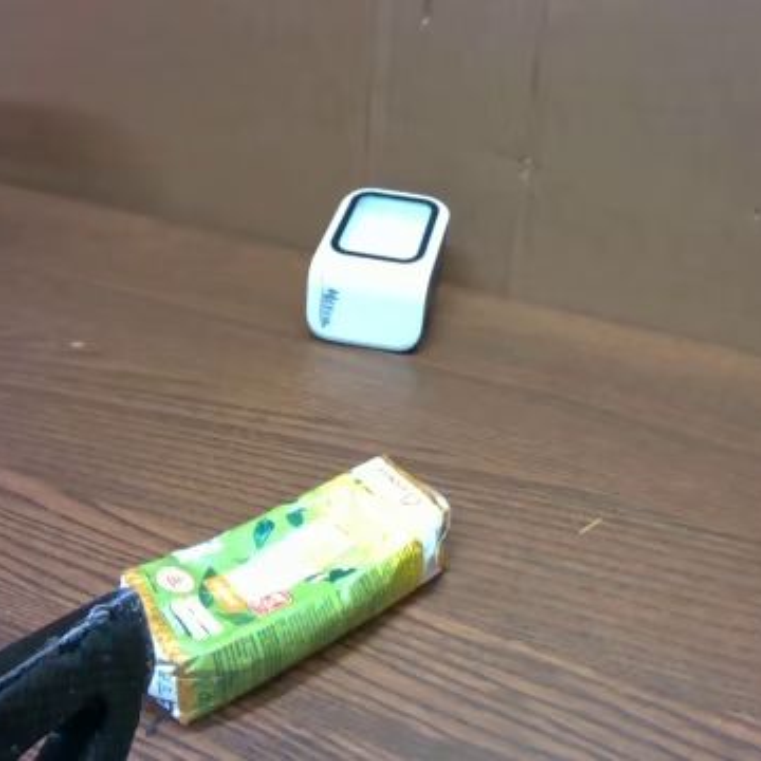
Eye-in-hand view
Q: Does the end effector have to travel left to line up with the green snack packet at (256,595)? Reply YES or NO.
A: YES
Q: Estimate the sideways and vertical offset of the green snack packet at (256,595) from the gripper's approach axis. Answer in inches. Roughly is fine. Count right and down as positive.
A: [-3, 5]
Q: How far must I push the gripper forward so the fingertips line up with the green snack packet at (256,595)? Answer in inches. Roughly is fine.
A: 5
